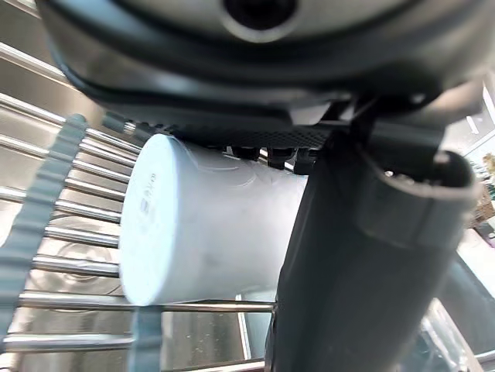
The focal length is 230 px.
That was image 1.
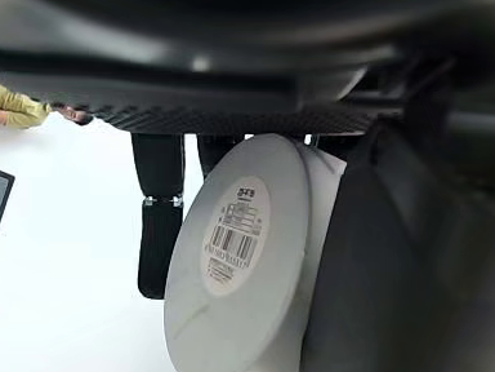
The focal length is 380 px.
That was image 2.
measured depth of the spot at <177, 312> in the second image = 3.7 inches
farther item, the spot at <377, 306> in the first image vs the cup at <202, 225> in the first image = the cup at <202, 225> in the first image
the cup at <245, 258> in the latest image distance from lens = 3.2 inches
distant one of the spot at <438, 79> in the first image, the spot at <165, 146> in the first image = the spot at <165, 146> in the first image
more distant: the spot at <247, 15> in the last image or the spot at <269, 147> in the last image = the spot at <269, 147> in the last image
